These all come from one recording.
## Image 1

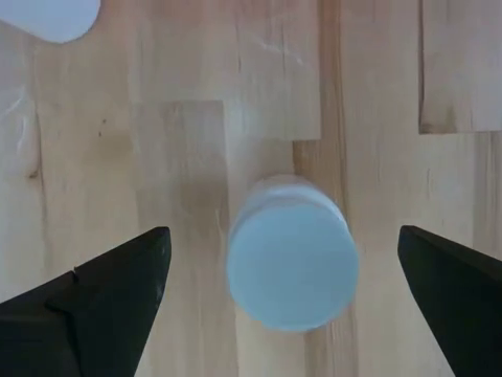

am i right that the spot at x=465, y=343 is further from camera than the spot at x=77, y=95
no

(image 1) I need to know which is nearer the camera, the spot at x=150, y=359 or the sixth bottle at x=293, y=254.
the sixth bottle at x=293, y=254

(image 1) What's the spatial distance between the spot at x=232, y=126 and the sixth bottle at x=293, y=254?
about 0.084 m

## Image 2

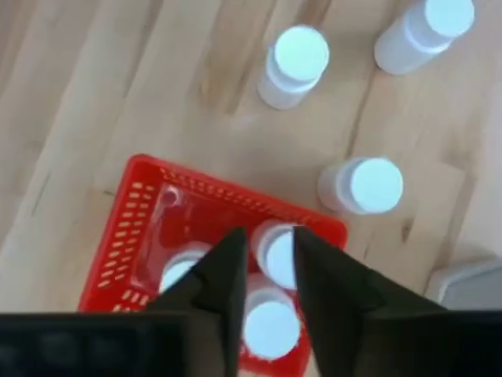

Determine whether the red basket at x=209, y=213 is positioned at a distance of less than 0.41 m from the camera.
yes

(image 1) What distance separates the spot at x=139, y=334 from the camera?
about 0.085 m

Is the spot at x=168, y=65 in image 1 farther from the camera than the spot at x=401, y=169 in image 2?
no

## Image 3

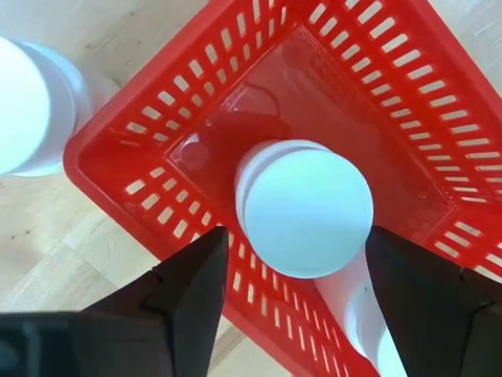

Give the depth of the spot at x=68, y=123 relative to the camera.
about 0.097 m

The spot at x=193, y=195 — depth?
about 0.156 m

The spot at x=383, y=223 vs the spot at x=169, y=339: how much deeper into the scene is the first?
about 0.111 m

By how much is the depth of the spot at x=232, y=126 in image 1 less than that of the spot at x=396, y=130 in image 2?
0.140 m

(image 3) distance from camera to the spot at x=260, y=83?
about 0.155 m

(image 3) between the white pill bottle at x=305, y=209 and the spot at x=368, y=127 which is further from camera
the spot at x=368, y=127

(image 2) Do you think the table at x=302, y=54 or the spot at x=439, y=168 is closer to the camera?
the table at x=302, y=54

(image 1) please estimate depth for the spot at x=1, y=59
about 0.161 m

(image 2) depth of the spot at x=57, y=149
about 0.266 m

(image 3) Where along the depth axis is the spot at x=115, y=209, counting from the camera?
about 0.105 m

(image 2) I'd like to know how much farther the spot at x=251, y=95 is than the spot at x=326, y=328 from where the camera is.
about 0.205 m

